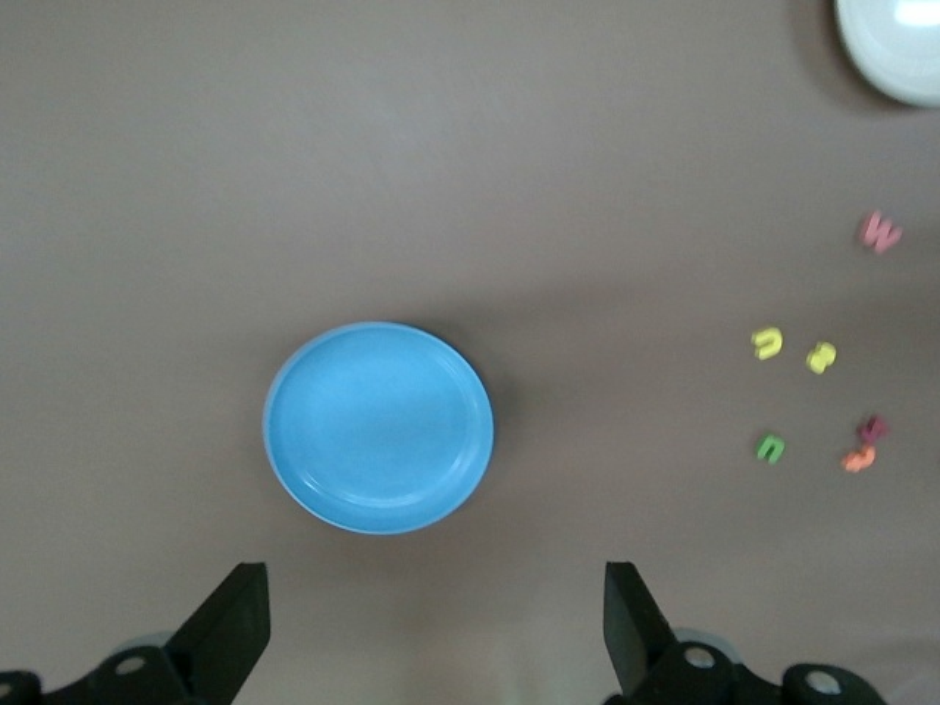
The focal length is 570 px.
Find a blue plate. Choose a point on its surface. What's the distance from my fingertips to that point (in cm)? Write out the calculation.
Where the fingertips would meet: at (438, 574), depth ~ 16.4 cm
Blue plate: at (376, 411), depth ~ 51.4 cm
Ahead = object depth - fingertip depth = 51.4 - 16.4 = 35.0 cm
Right of the fingertips ~ -7.8 cm
Down from the fingertips ~ -1.5 cm
Straight-line distance = sqrt(ahead**2 + right**2 + down**2) = sqrt(35.0**2 + (-7.8)**2 + (-1.5)**2) = 35.9 cm
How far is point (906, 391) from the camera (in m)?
0.56
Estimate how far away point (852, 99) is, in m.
0.48
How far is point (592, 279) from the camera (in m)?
0.50
